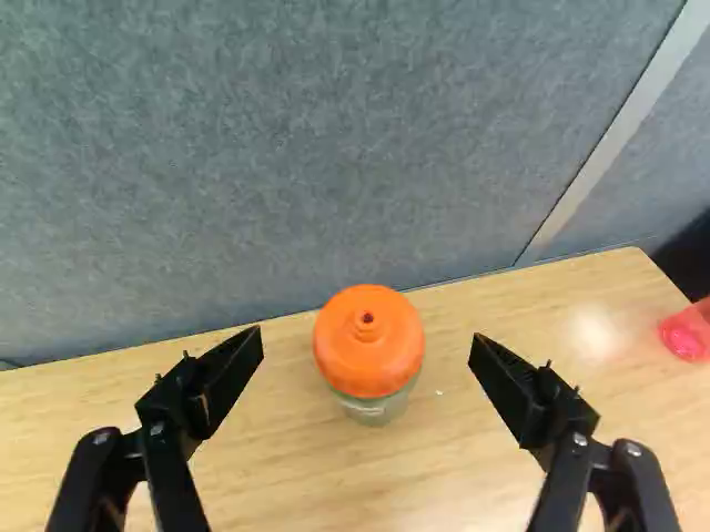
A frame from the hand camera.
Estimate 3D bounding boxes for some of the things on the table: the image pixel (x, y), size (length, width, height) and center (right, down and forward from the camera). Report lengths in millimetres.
1. orange-capped bottle: [368, 341]; [68, 64, 217]; [15, 100, 231] mm

